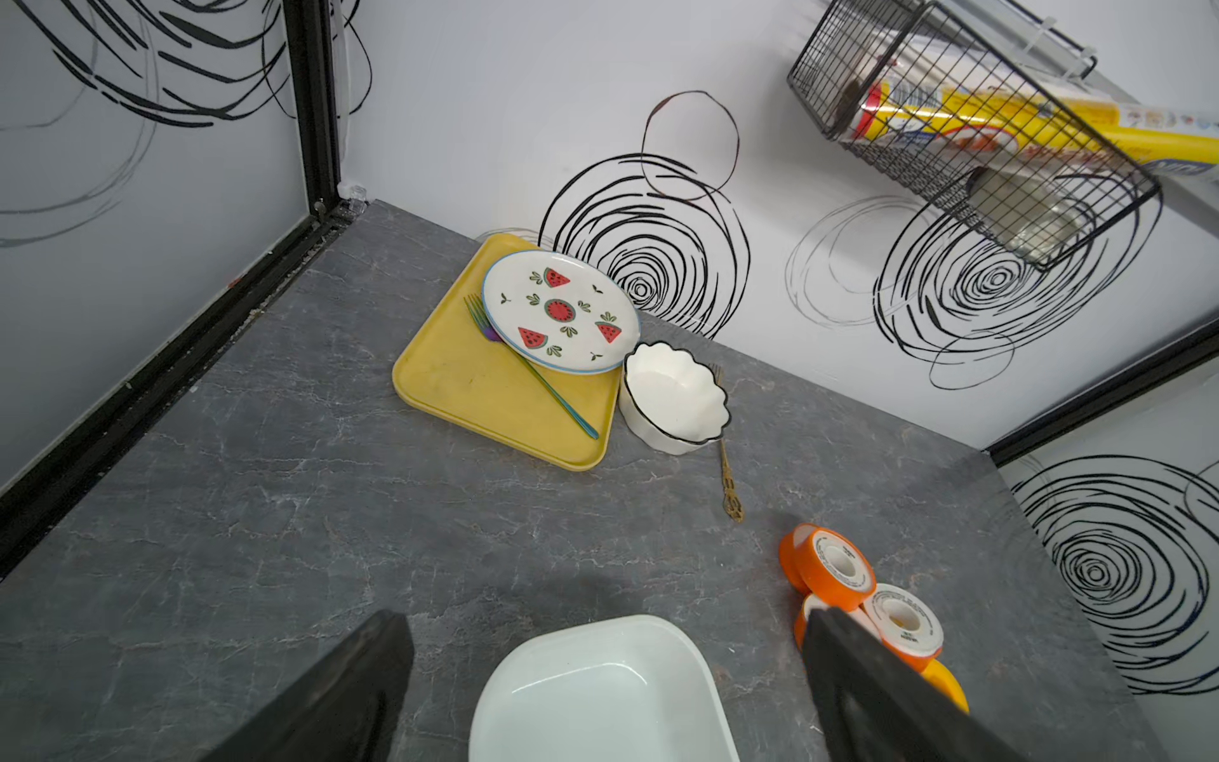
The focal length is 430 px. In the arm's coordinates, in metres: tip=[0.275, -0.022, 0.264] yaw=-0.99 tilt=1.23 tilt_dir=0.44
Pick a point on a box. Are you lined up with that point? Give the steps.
Box: pixel (595, 693)
Where the gripper would land if lowered vertically: (450, 738)
Offset right in the image ~ 0.100 m
Offset up in the image ~ 0.029 m
Image right, in the arm's axes = (cos(yaw), sin(yaw)) = (cos(-0.99), sin(-0.99)) = (0.549, -0.836)
Image up, in the arm's axes = (-sin(yaw), cos(yaw)) = (0.836, 0.549)
Move = offset right * image right + offset up * image up = 0.100 * (0.549, -0.836) + 0.029 * (0.836, 0.549) = (0.079, -0.068) m
New position = tip + move = (0.275, -0.022) + (0.079, -0.068) = (0.354, -0.090) m
Length of the move = sqrt(0.079**2 + (-0.068)**2) = 0.104 m
Lined up (within 0.02 m)? 0.104 >= 0.02, so no
